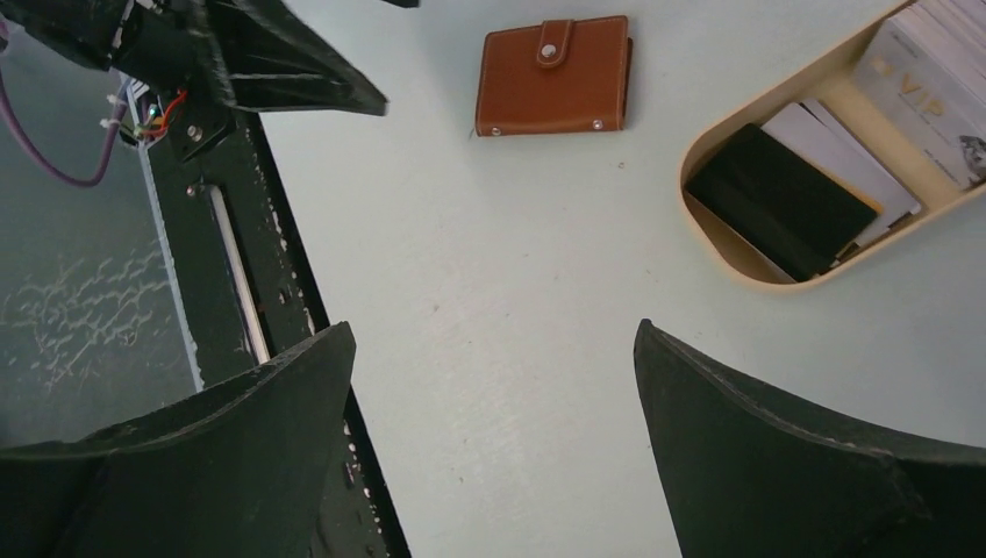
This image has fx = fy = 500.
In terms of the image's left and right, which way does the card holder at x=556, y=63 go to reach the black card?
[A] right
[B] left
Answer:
A
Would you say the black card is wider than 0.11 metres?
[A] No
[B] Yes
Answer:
A
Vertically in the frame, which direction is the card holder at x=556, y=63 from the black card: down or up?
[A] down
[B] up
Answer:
B
